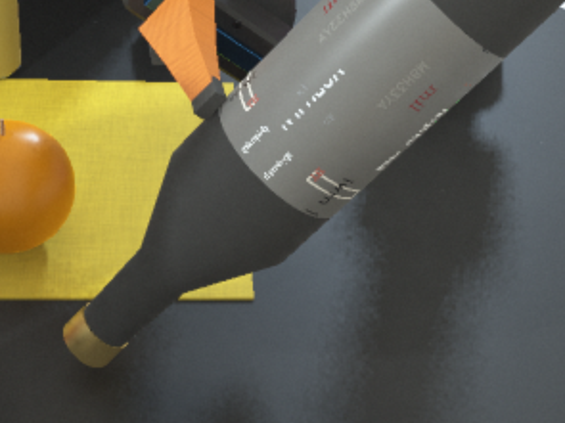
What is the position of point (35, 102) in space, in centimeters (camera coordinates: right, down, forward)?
(-17.3, -7.7, 81.8)

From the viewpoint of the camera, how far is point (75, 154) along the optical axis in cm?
77.2

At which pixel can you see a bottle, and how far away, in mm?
(334, 104), 506 mm

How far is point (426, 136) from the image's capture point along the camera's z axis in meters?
0.824

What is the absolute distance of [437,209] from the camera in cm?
75.7

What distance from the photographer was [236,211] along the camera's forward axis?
0.532m

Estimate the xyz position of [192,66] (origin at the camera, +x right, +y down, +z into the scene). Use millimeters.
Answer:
(-43, -69, 554)

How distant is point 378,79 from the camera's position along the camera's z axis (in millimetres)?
498

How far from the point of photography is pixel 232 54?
61.4 centimetres

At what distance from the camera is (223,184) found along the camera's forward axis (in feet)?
1.741

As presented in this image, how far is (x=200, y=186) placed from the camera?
0.536 m
